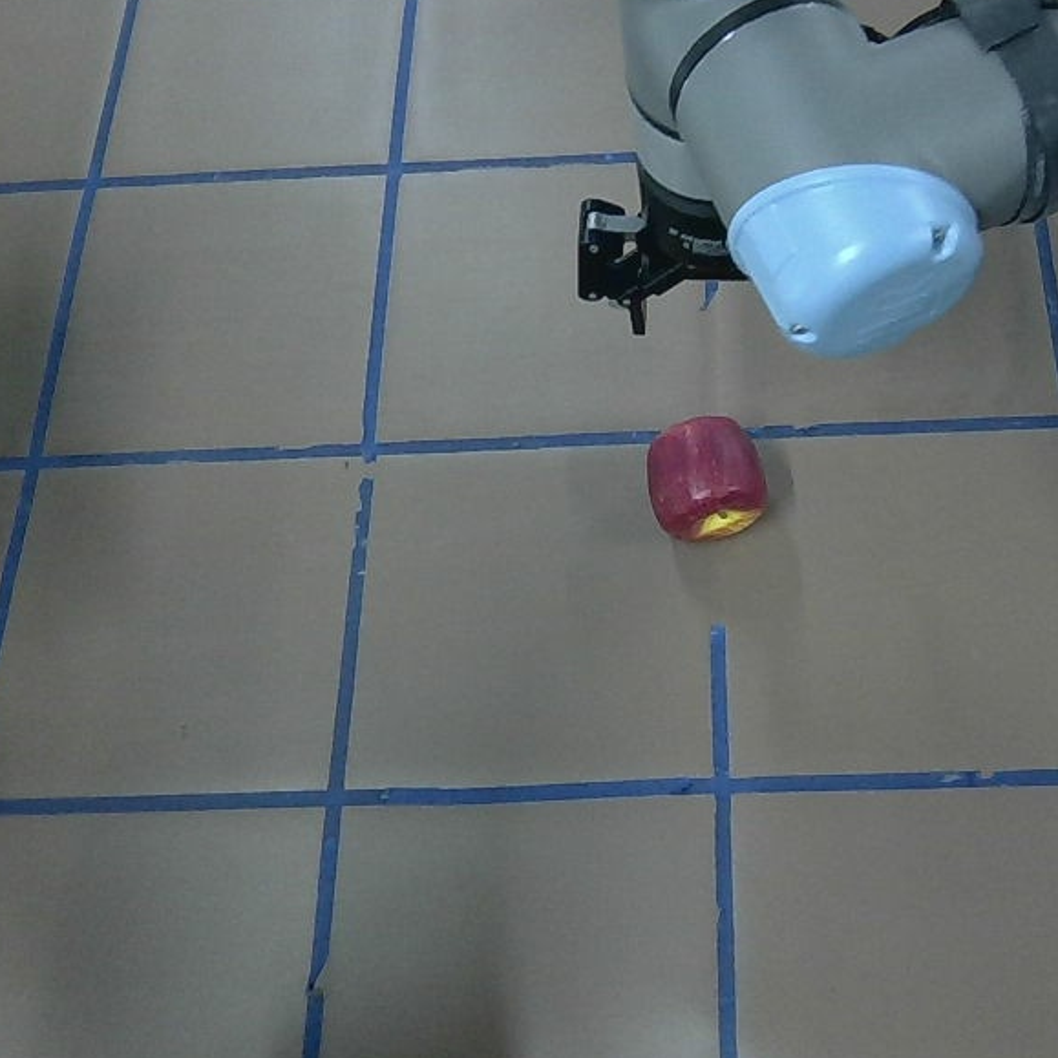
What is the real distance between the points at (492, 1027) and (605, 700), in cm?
19.8
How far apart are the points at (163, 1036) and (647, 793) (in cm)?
31.1
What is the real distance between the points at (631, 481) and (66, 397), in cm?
41.9
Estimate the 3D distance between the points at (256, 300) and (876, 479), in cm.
47.5
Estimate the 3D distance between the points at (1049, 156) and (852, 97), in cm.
7.2
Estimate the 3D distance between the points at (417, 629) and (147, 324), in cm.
32.7
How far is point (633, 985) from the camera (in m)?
0.74
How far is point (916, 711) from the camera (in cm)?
79.8
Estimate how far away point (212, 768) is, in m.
0.81
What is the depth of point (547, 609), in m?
0.84
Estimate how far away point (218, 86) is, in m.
1.04
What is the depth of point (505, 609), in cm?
83.9
